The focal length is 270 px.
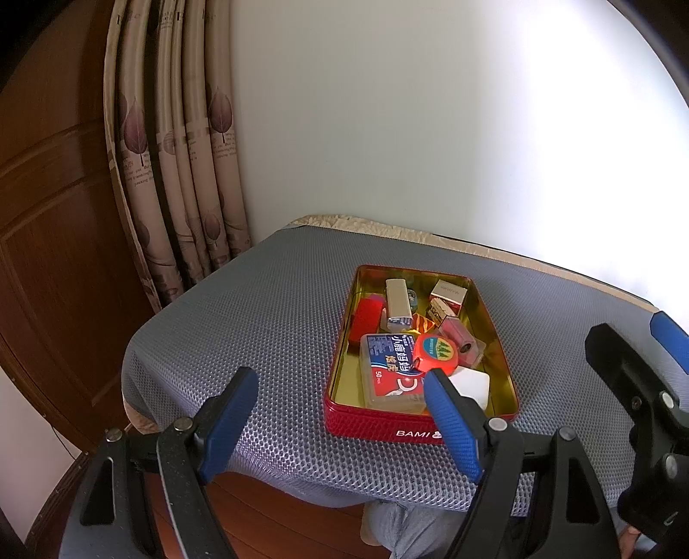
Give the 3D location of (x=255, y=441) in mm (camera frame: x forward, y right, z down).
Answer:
(228, -87, 148)

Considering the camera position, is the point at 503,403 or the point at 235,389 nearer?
the point at 235,389

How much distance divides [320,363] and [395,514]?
23.3cm

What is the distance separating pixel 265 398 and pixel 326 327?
0.138 metres

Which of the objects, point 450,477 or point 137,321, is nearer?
point 450,477

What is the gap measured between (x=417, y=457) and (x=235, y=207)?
2.854 feet

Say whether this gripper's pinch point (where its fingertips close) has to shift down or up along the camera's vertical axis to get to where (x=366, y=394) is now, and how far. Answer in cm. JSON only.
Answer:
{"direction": "down", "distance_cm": 6.1}

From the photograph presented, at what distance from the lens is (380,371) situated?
0.246 metres

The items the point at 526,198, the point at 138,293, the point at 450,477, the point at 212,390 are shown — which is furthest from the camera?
the point at 138,293

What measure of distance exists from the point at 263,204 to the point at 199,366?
658 mm

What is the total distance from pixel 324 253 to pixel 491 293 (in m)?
0.348

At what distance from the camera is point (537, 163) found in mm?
454

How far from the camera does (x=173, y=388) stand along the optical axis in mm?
281

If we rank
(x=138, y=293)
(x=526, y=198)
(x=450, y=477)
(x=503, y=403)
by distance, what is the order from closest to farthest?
1. (x=450, y=477)
2. (x=503, y=403)
3. (x=526, y=198)
4. (x=138, y=293)

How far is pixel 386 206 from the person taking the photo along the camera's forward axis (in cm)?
68.3

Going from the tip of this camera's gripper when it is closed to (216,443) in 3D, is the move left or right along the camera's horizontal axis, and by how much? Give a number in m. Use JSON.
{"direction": "left", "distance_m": 0.039}

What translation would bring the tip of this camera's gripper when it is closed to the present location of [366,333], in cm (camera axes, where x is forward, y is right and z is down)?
(18.1, 3.0, 1.2)

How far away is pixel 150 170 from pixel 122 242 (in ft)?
0.714

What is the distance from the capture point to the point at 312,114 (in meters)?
0.602

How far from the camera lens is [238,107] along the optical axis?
651mm

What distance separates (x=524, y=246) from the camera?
0.581m

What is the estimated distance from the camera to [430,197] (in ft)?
2.043

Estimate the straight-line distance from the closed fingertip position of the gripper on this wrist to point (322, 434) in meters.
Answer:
0.144

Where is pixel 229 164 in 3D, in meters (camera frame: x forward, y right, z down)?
(0.736, -0.363, -0.422)

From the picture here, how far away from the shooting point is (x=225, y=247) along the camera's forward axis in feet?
2.813

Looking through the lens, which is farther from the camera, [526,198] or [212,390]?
[526,198]

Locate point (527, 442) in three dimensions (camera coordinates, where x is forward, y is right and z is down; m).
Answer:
(0.061, 0.061, 0.049)
